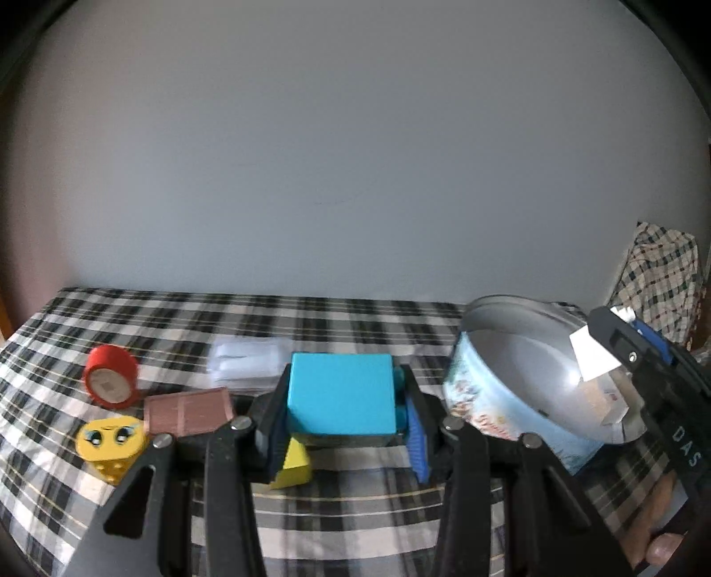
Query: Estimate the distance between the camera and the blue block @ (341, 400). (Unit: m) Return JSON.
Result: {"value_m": 0.096}
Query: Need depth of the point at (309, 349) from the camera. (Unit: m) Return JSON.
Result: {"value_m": 0.291}
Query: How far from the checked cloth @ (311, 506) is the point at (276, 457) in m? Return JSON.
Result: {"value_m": 0.096}
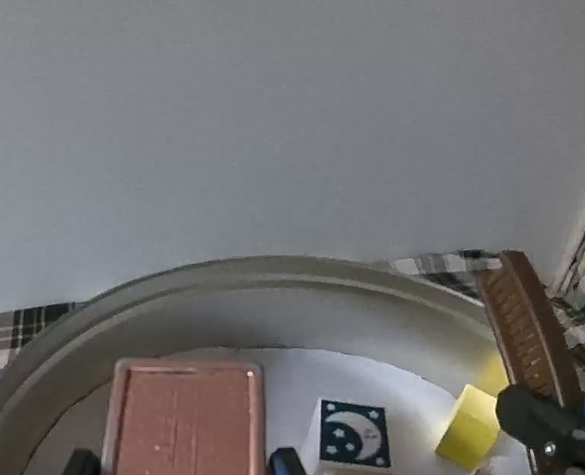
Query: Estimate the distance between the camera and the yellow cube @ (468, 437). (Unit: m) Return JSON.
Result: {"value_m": 0.205}
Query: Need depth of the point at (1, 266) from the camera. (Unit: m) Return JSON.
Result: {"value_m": 0.269}
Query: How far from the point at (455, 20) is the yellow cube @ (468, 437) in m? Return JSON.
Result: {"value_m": 0.335}
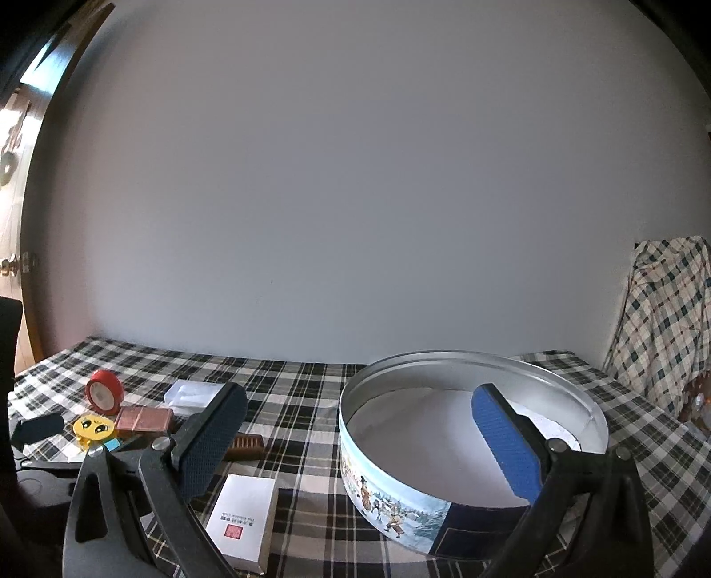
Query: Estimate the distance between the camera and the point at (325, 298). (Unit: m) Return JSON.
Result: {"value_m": 0.438}
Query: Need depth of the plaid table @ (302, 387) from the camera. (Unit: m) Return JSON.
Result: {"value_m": 0.372}
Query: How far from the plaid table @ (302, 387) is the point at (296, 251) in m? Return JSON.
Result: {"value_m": 0.209}
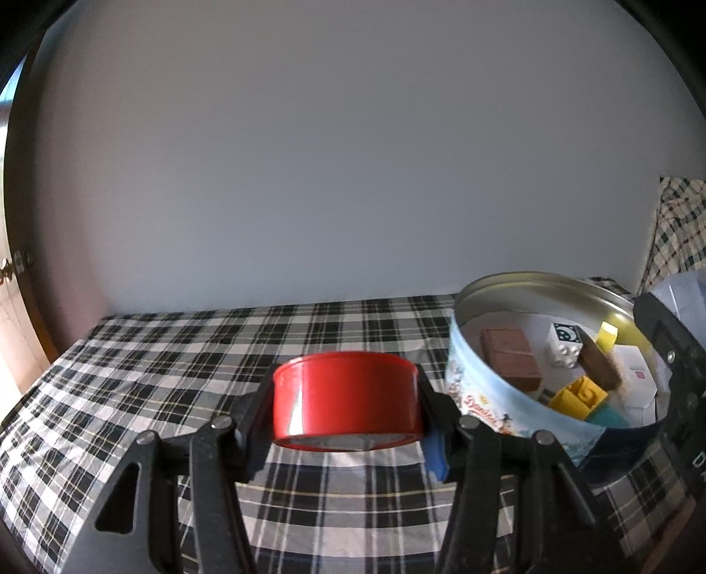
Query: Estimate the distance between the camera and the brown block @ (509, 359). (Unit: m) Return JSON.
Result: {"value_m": 0.183}
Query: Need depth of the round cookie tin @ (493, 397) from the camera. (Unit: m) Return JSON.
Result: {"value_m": 0.142}
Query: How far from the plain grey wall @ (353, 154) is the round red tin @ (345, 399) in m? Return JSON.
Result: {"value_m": 0.337}
